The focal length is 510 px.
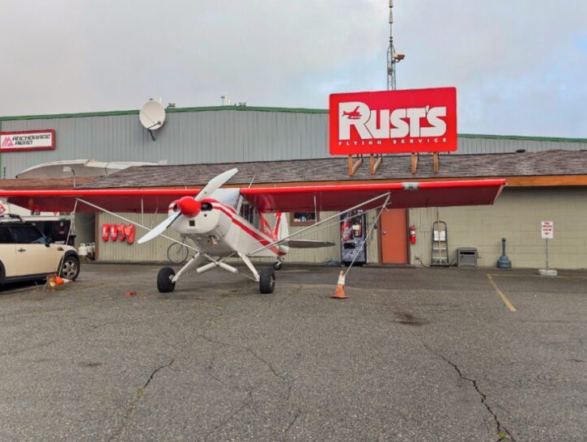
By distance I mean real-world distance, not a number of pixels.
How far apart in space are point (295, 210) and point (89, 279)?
5.54m

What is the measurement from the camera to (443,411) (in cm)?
404

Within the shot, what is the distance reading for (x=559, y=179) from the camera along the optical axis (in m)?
15.1

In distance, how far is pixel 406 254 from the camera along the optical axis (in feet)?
56.7

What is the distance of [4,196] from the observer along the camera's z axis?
11.9m

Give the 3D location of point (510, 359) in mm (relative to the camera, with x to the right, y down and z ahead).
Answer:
(2322, 1477, 5555)

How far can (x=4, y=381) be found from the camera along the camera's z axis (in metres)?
4.92

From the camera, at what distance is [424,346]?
6.14 meters

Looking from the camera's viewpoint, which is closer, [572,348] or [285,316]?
[572,348]

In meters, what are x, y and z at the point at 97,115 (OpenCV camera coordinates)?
(-10.63, -5.76, 27.81)

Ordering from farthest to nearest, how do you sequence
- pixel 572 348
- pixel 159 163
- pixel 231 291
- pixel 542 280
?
pixel 159 163 → pixel 542 280 → pixel 231 291 → pixel 572 348

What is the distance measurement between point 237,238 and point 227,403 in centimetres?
697

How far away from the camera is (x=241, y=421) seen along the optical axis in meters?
3.88

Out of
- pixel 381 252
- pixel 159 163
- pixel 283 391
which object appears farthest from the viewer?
pixel 159 163

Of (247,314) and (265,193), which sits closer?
(247,314)

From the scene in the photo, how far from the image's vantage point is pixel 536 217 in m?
16.2

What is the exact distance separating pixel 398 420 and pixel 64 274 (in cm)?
1070

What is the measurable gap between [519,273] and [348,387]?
39.0 feet

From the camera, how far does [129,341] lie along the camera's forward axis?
6.44 metres

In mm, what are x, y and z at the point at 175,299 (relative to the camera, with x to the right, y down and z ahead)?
(-2231, 1464, 9902)

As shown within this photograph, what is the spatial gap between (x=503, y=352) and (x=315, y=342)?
2.15m

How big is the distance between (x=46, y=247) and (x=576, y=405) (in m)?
11.2

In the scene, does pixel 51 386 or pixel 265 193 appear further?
pixel 265 193
